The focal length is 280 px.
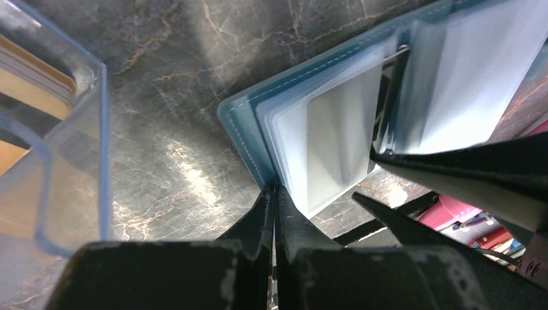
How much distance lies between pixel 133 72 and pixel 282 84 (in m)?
0.051

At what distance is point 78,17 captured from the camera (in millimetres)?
71

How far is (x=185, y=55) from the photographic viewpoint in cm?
8.8

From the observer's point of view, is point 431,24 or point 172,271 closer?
point 172,271

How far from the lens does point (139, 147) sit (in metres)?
0.106

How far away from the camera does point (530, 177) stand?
83mm

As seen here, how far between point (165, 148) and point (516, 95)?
0.228 metres

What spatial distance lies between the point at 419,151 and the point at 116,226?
0.524 ft

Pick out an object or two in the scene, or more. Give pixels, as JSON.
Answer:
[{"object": "clear plastic box", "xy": [71, 148]}]

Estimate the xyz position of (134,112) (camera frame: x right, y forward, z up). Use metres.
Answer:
(-0.049, 0.095, 0.015)

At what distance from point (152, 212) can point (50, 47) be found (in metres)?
0.082

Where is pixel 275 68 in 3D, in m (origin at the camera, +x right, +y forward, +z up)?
(-0.001, 0.104, 0.033)

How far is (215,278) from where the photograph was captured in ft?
0.102

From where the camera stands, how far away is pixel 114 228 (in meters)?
0.132

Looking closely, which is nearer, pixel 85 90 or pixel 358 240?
pixel 85 90

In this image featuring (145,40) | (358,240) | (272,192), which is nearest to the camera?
(145,40)

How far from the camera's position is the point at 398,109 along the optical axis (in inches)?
5.46

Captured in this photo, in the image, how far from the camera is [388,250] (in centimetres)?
3.3
